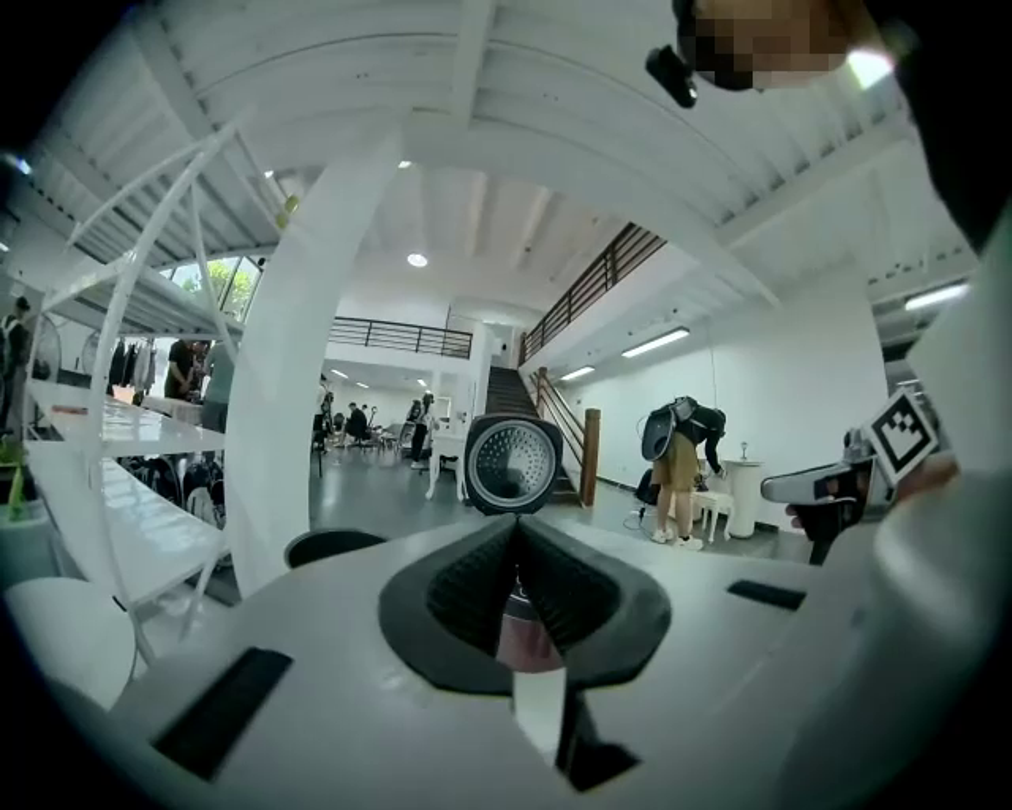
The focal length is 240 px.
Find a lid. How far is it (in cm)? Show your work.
Position in the image: (513, 462)
Edge pixels: (464, 464), (560, 464)
Size in the image = 560 - 464 = 96 px
Real size ≈ 25.8 cm
Distance from the camera = focal length · real size / size in the image = 240 · 25.8 / 96 = 64.5 cm
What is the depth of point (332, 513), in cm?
172.8
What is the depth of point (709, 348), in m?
2.555
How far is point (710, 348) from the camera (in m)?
2.538
